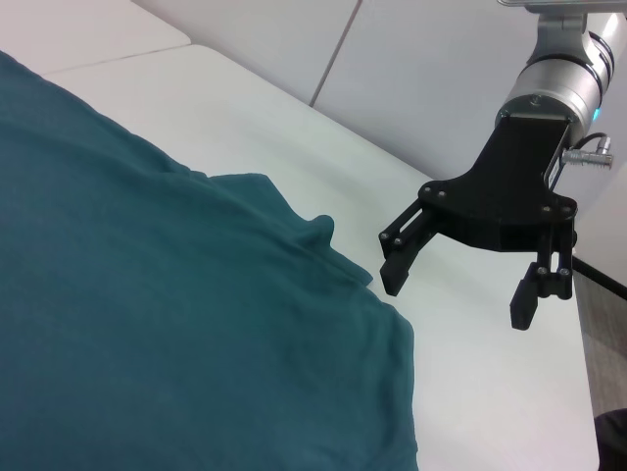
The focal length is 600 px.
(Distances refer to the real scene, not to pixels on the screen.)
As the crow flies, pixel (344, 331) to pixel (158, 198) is 18.2 centimeters.
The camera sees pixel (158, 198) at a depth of 48.1 centimeters.
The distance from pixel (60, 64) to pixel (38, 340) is 37.0 centimeters.
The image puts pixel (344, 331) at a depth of 45.0 centimeters.
